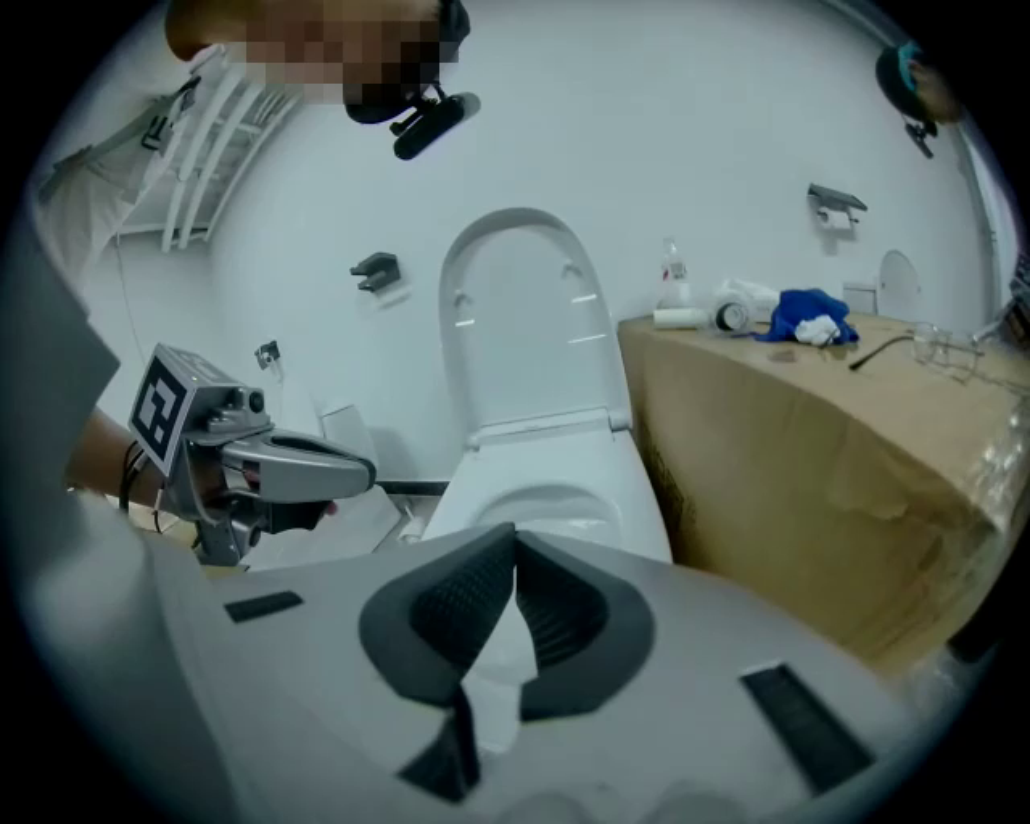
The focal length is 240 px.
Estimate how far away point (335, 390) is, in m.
1.109
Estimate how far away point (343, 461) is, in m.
0.146
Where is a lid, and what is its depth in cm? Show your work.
Pixel: (527, 330)
Endpoints: (441, 335), (607, 313)
Apparent span = sqrt((607 - 441)^2 + (335 - 313)^2) = 167 px
True span: about 36.8 cm
Distance from the camera = focal length * true span / apparent span = 240 * 36.8 / 167 = 52.9 cm
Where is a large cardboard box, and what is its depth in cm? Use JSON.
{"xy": [731, 438], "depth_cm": 16.6}
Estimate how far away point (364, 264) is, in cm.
72.9
